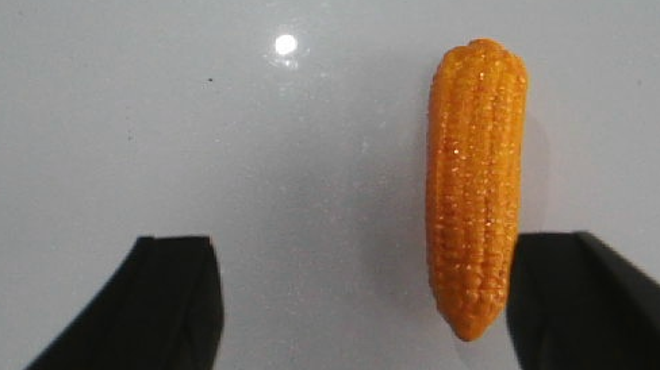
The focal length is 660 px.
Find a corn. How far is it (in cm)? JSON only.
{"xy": [480, 80], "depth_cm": 30.8}
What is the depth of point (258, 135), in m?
0.362
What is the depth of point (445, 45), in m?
0.370
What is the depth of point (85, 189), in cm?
36.0
